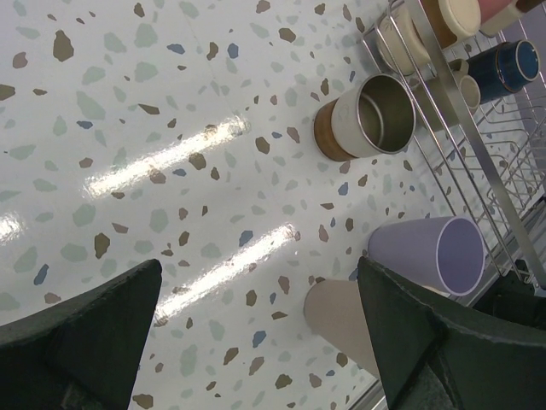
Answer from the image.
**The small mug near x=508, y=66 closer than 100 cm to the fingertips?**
Yes.

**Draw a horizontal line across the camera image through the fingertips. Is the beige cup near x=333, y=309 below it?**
Yes.

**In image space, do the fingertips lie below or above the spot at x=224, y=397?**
Above.

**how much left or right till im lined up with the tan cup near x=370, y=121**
Right by 11.4 cm.

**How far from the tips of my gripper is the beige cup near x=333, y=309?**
18.7 cm.

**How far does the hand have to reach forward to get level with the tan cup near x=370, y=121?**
24.2 cm.

